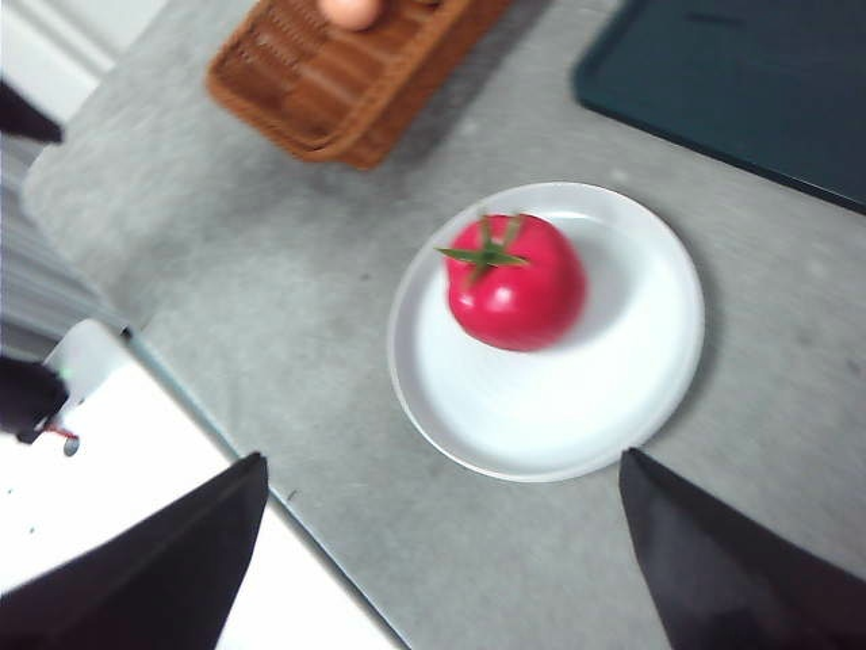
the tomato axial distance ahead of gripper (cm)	19.9
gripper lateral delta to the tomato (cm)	right: 3.7
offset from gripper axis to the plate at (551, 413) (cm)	right: 6.1 and down: 10.1
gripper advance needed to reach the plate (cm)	20.0
